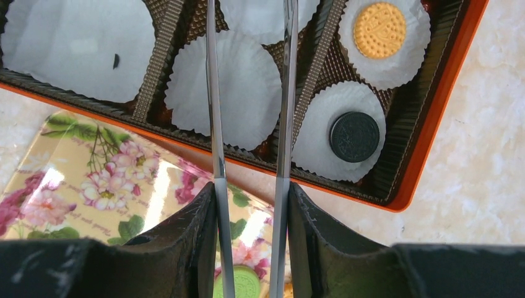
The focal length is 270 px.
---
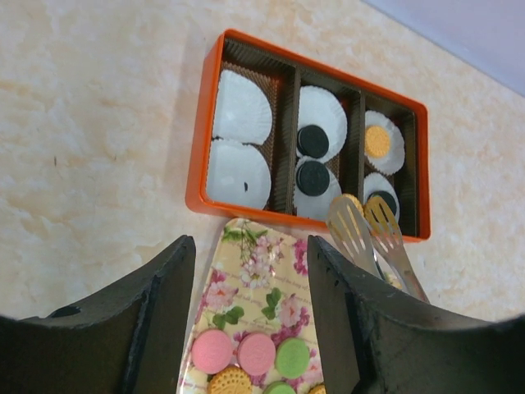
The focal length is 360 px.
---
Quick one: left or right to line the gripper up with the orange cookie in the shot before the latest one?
right
